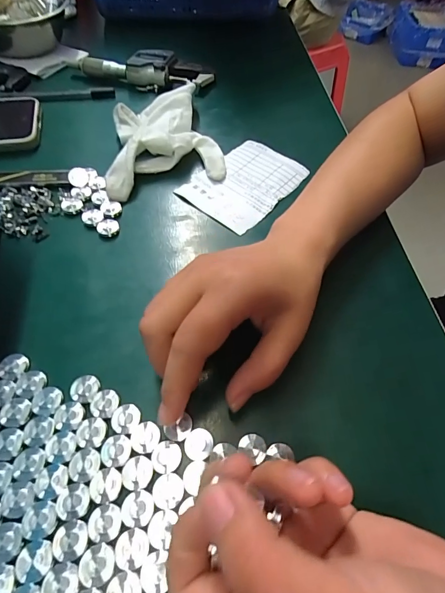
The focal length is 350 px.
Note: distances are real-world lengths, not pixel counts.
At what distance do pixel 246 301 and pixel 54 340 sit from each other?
0.435 feet

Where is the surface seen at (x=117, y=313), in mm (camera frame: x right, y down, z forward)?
(-69, 10, 245)

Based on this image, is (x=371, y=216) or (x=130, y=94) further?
(x=130, y=94)

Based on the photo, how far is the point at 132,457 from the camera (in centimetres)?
19.4

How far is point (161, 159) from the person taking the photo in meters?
0.312

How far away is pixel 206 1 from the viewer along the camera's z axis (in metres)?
0.463

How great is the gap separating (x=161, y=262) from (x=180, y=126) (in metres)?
0.141

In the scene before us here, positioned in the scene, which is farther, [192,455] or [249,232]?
[249,232]

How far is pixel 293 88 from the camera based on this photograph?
0.414 meters

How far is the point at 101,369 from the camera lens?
0.224m

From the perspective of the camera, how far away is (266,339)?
0.194 m

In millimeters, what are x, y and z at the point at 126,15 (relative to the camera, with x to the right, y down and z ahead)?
(-134, -395, 479)

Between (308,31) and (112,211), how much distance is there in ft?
4.021

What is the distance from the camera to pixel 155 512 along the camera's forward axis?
18.1 cm

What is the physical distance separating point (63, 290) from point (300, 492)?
20.0cm

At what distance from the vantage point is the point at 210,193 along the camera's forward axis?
30.2cm

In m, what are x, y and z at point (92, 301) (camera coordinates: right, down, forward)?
(-0.088, 0.002, 0.251)

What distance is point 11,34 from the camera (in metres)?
0.388

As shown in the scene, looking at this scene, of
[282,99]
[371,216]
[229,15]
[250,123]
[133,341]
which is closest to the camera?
[133,341]

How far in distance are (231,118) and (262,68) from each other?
0.461 feet

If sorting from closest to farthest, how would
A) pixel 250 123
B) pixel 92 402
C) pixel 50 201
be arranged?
1. pixel 92 402
2. pixel 50 201
3. pixel 250 123

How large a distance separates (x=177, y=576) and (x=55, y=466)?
9.1 centimetres

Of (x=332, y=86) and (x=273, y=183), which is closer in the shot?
(x=273, y=183)
